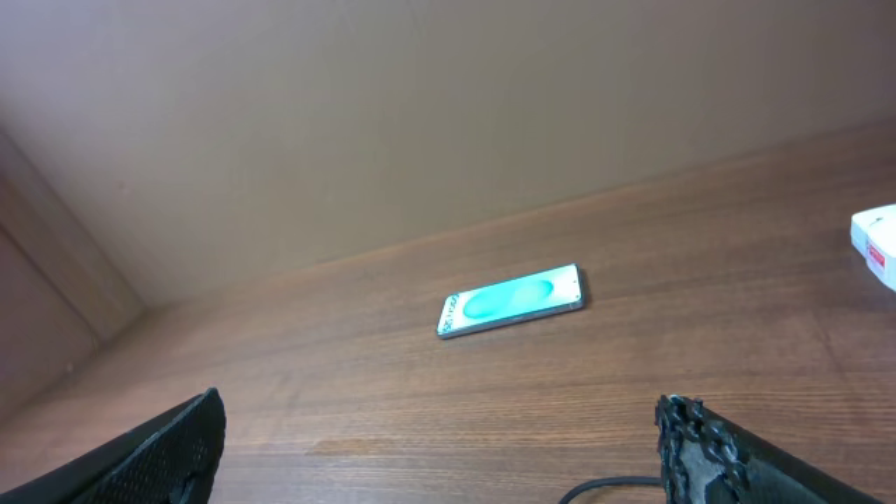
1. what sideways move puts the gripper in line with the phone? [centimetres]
right by 8.5 centimeters
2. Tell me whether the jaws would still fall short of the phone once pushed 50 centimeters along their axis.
no
